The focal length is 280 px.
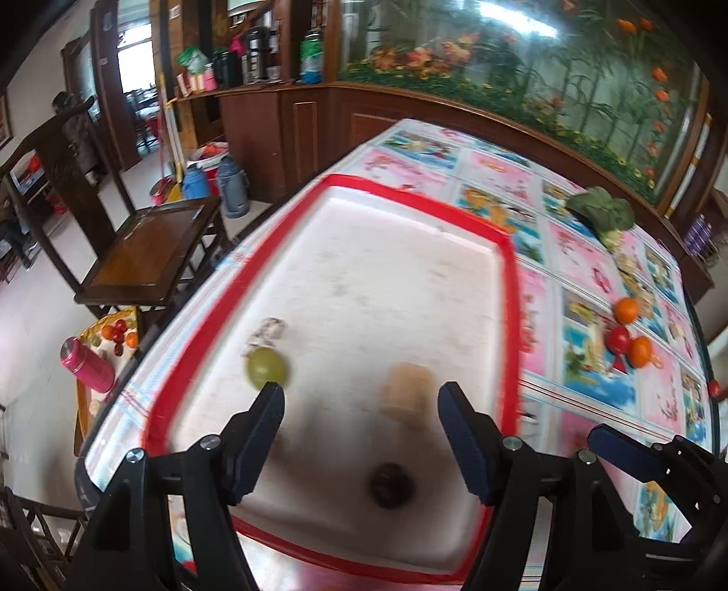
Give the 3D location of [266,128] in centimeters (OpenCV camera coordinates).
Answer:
(-46.5, -92.1, 111.4)

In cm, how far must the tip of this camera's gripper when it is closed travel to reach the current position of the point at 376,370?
5.0

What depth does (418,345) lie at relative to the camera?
193 mm

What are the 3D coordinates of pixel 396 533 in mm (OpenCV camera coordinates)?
(20, 125, 121)

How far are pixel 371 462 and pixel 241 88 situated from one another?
1.583m

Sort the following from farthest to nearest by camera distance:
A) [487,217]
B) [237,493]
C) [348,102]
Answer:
[348,102] > [487,217] > [237,493]

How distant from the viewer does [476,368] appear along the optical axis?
0.187m

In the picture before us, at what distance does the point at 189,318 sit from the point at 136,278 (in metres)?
0.572

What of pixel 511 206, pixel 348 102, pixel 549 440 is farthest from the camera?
pixel 348 102

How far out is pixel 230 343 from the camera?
0.590 feet

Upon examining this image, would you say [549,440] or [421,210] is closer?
[549,440]

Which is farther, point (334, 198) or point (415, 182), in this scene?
point (415, 182)

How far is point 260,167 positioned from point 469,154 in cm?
128.0

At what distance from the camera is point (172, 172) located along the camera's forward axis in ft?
5.002

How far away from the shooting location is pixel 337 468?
5.59 inches

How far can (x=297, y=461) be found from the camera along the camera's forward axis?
0.467ft

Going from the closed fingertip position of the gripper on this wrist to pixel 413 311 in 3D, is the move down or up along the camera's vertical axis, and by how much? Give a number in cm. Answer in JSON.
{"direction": "up", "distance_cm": 3.6}

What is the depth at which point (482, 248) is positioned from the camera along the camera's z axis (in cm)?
26.4

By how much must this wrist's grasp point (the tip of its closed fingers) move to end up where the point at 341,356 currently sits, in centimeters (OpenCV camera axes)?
(-1.2, -0.6, 5.3)

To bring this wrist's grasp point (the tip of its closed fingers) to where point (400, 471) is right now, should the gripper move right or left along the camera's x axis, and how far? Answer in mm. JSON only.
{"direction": "right", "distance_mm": 21}

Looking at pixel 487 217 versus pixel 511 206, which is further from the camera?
pixel 511 206

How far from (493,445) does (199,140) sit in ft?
6.941

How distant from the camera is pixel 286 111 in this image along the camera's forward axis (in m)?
1.039

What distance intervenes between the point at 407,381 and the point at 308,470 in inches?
3.05

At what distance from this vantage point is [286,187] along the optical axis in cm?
140.3

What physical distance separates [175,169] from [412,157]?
187.9 centimetres

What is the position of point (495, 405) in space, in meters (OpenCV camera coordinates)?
(0.091, 0.062, 0.165)
